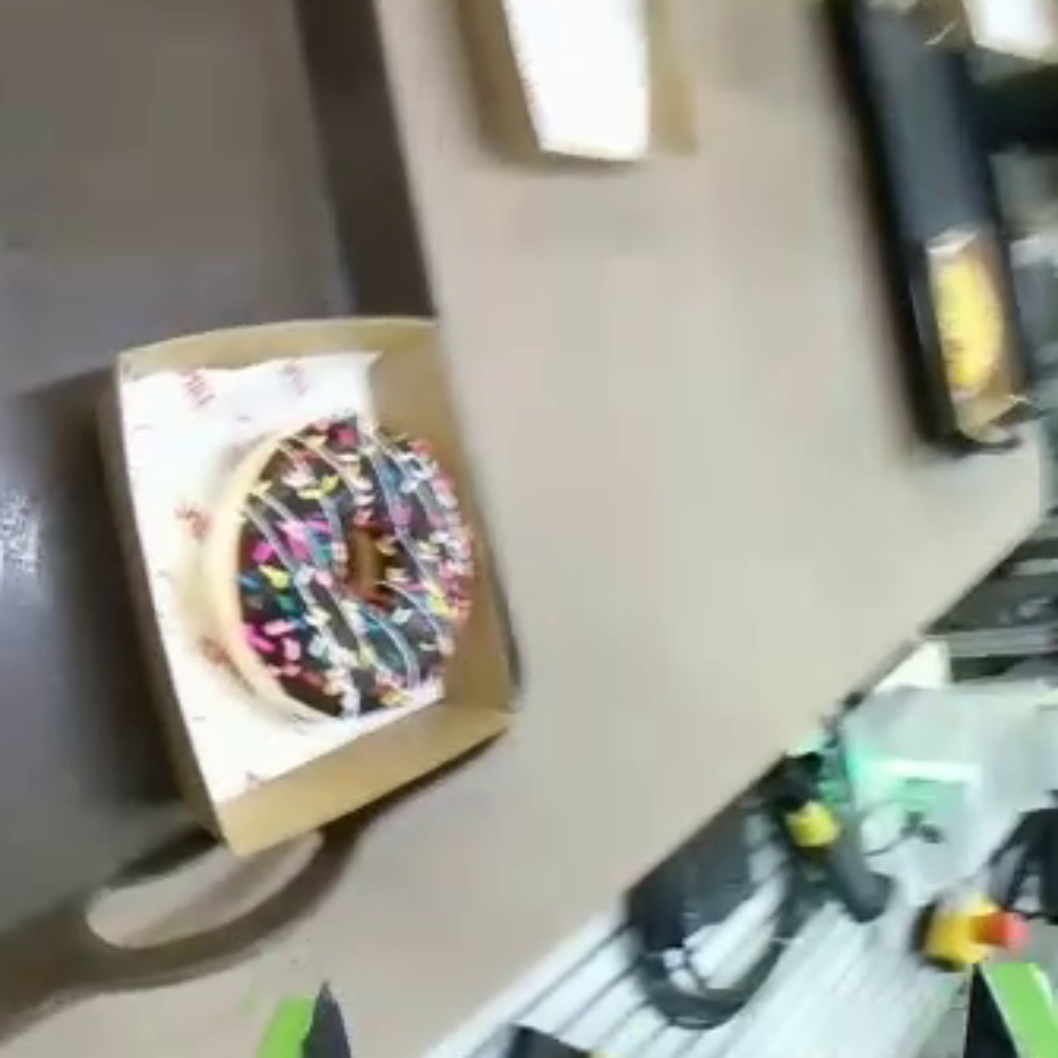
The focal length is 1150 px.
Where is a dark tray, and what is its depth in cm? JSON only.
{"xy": [933, 184], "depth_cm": 85.7}
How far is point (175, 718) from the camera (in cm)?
30.0
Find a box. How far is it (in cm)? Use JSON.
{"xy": [364, 759], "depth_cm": 36.2}
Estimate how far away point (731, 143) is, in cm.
64.6
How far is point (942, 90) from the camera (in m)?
0.908
